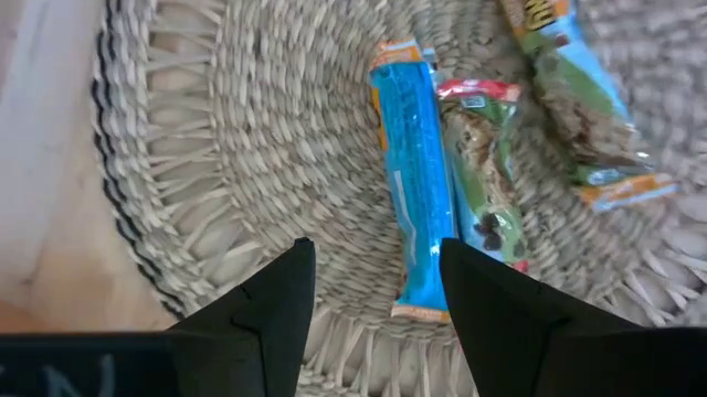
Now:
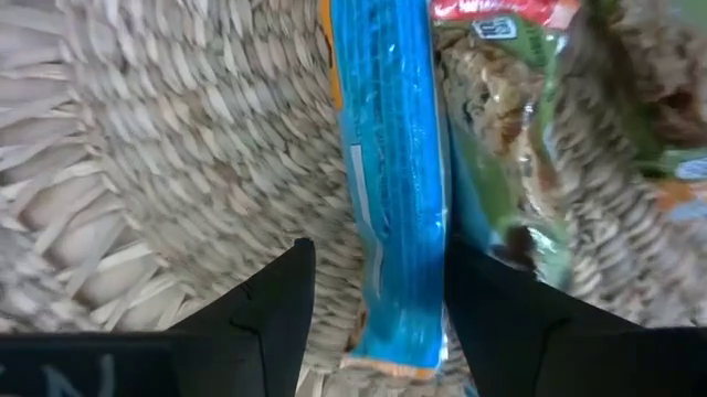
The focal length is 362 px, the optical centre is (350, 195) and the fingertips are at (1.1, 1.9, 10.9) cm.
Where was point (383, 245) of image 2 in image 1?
[416, 229]
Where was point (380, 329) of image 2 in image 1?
[418, 281]
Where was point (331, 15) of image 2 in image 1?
[380, 98]
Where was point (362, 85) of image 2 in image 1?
[399, 136]
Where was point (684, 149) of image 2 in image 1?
[588, 166]
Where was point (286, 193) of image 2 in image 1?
[349, 204]
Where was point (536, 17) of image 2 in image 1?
[497, 95]
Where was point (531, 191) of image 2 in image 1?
[495, 192]
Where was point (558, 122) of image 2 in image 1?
[517, 154]
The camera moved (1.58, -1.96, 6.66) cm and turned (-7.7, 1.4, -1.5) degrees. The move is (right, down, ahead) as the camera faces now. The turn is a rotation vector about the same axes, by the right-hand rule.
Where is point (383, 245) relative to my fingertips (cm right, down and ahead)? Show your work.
Match in image 1: (416, 229)
Lens distortion: small
Corrected for the turn = (416, 229) rotated by (7.7, -1.4, 1.5) degrees = (406, 182)
Shift in y = 182 - 245 = -63 px
Pixels from centre = 182 - 195 = -13 px
Depth = (focal length * move down - pixels from centre * move ahead) / shift = (362 * (-1.96) - (-13) * 6.66) / (-63) = (-709.52 - (-86.58)) / (-63) = -622.94 / (-63) = 9.9 cm
Right of the camera = (x - centre x) * depth / focal length = (383 - 350) * 9.9 / 362 = 0.9 cm
Down from the camera = (y - centre y) * depth / focal length = (245 - 195) * 9.9 / 362 = 1.4 cm
Offset = (right, down, depth) - fingertips = (0.9, 1.4, 9.9) - (1.1, 1.9, 10.9) = (-0.2, -0.5, -1.0) cm
Between the fingers? yes
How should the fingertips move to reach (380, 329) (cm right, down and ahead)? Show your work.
Match in image 1: (418, 281)
Lens distortion: small
Corrected for the turn = (418, 281) rotated by (7.7, -1.4, 1.5) degrees = (406, 232)
Shift in y = 232 - 329 = -97 px
Pixels from centre = 232 - 195 = 37 px
Depth = (focal length * move down - pixels from centre * move ahead) / shift = (362 * (-1.96) - 37 * 6.66) / (-97) = (-709.52 - 246.42) / (-97) = -955.94 / (-97) = 9.9 cm
Right of the camera = (x - centre x) * depth / focal length = (380 - 350) * 9.9 / 362 = 0.8 cm
Down from the camera = (y - centre y) * depth / focal length = (329 - 195) * 9.9 / 362 = 3.7 cm
Offset = (right, down, depth) - fingertips = (0.8, 3.7, 9.9) - (1.1, 1.9, 10.9) = (-0.3, 1.8, -1.0) cm
Between the fingers? maybe
